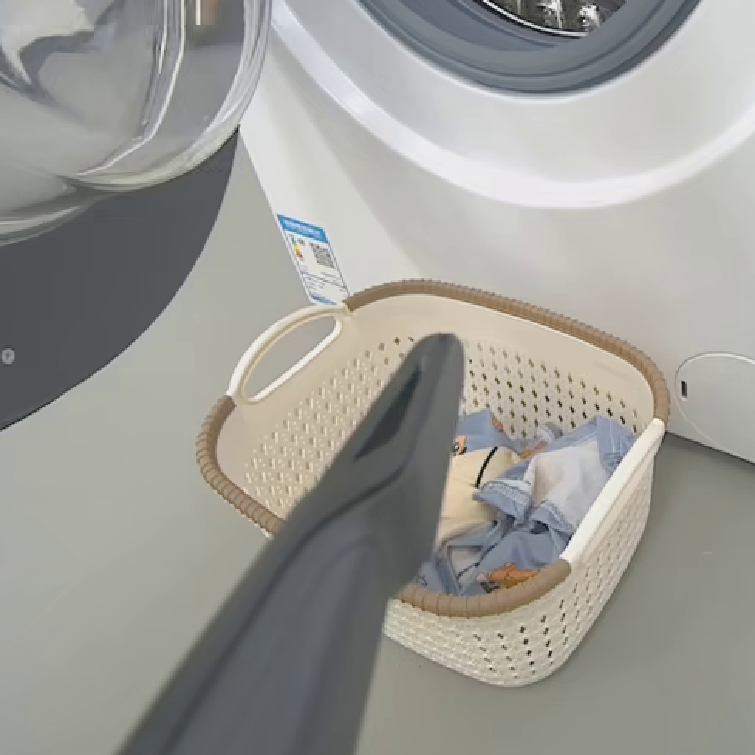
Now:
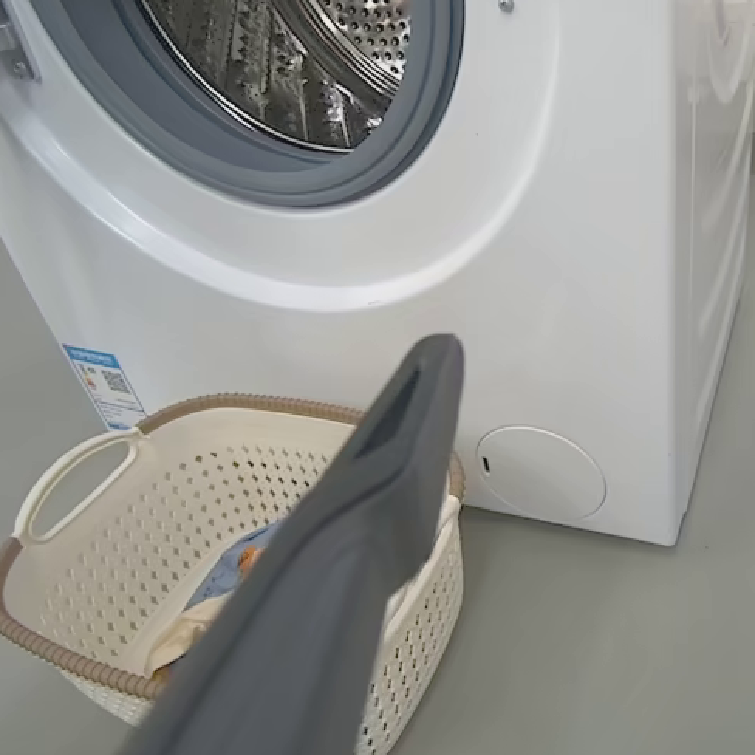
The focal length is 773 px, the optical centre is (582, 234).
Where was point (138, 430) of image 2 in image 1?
[345, 306]
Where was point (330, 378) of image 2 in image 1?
[540, 275]
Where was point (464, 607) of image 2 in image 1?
[654, 528]
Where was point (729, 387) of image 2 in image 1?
out of view
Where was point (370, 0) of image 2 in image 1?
out of view
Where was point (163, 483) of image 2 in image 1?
[367, 358]
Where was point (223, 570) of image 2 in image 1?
hidden
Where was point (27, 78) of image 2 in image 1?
out of view
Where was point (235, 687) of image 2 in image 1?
on the gripper
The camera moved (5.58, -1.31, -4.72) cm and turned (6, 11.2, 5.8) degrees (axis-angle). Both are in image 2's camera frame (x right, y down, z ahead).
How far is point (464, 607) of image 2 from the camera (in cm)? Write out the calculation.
Same point in image 1: (654, 528)
Lens distortion: small
Corrected for the turn = (654, 528) rotated by (-6, -11.2, -5.8) degrees = (537, 622)
Parallax in x = 537 − 464 = 73 px
Pixels from centre = 537 − 582 = -45 px
Depth = (focal length × move right − pixels from centre × move ahead) / parallax = (773 × 5.58 − (-45) × (-4.72)) / 73 = (4313.34 − 212.4) / 73 = 4100.94 / 73 = 56.2 cm
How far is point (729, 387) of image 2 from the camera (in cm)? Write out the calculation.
Same point in image 1: out of view, so can't triangulate
Depth ≈ 75.9 cm
